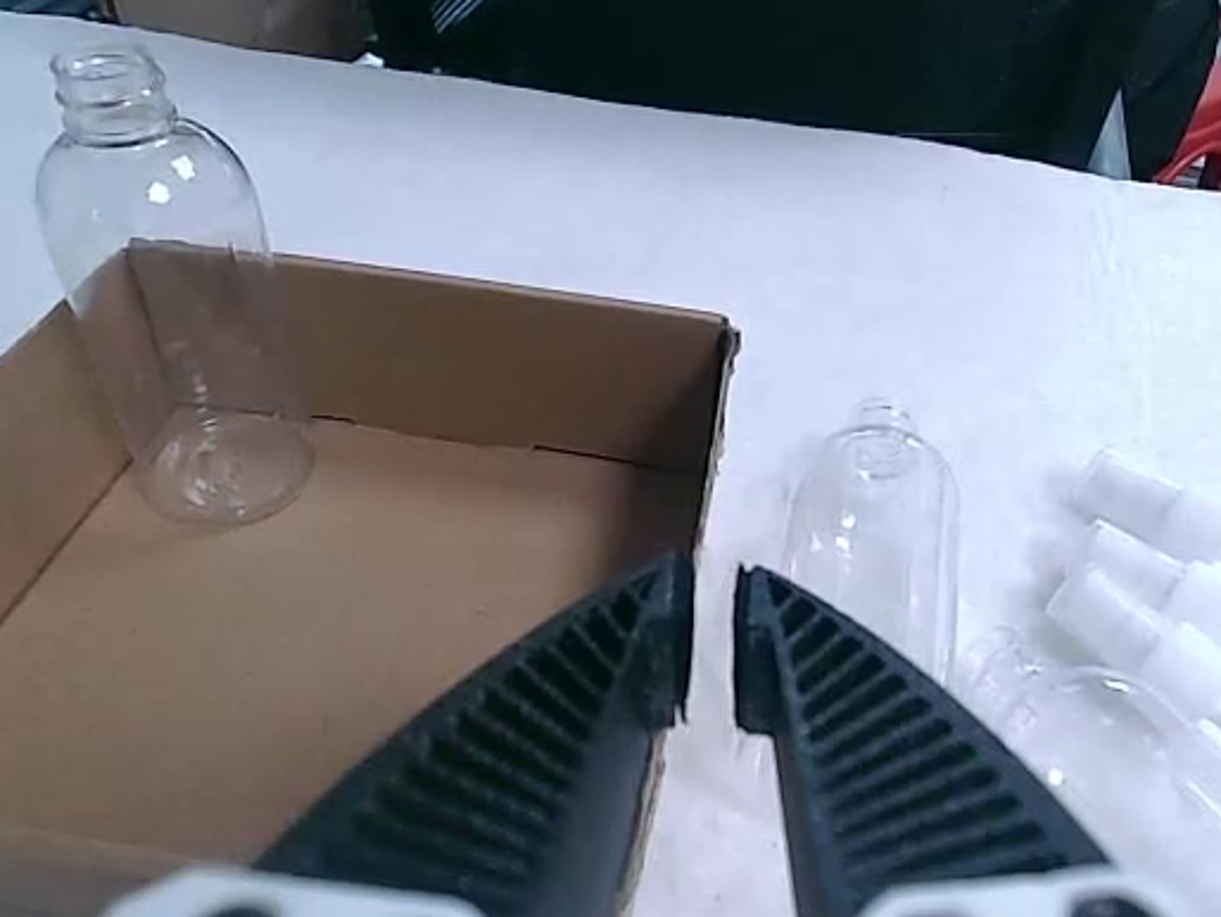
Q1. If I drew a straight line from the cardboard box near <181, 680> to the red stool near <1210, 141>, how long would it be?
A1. About 140.4 cm.

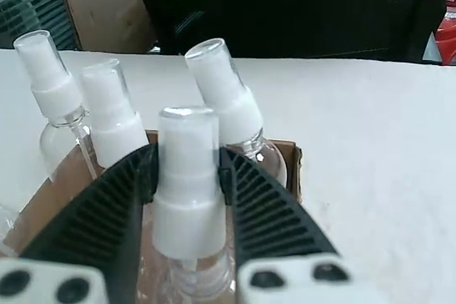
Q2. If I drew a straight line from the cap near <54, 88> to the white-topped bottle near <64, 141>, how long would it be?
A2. About 3.4 cm.

